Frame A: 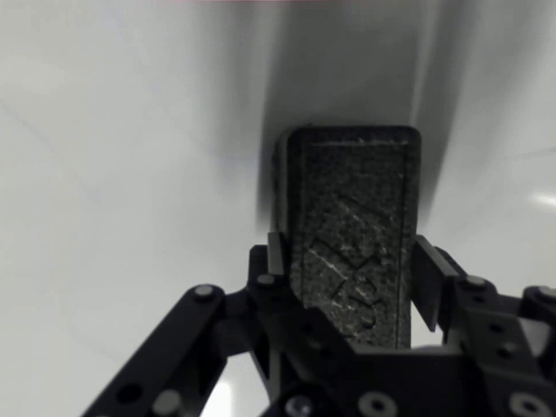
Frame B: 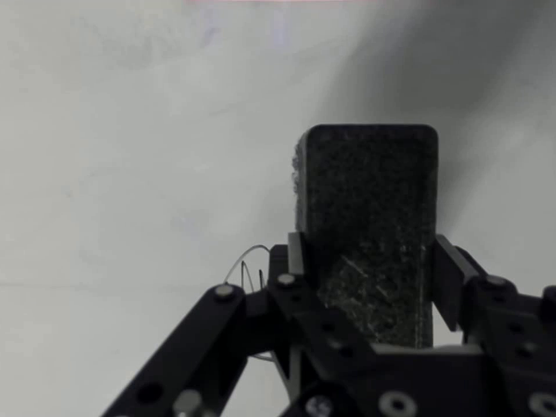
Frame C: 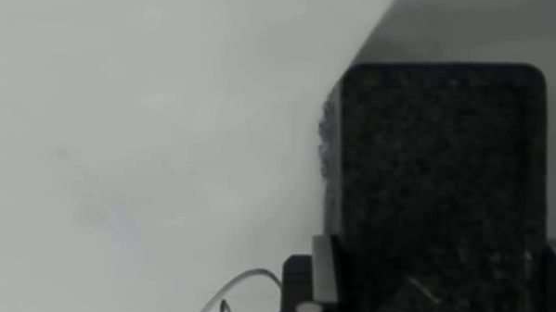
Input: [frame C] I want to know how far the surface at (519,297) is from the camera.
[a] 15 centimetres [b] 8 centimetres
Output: a
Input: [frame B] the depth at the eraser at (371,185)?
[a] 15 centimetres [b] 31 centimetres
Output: a
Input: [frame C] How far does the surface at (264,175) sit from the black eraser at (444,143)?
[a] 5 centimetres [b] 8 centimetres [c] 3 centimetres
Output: a
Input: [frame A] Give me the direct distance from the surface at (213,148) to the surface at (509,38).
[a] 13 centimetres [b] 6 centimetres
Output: a
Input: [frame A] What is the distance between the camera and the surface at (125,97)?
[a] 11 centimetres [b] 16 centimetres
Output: b
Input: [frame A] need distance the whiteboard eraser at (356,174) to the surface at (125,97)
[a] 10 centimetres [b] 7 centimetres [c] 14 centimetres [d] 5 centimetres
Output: a
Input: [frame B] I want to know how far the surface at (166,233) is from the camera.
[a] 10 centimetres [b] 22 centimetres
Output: b
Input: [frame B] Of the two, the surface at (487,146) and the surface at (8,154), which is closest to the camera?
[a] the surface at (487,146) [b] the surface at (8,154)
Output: b
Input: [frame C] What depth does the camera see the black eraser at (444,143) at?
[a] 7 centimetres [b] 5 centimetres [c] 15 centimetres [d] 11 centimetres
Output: c
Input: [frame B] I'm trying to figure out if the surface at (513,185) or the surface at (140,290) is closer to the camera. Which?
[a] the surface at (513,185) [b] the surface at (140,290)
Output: b
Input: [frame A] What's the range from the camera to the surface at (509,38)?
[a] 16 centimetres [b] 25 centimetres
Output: a
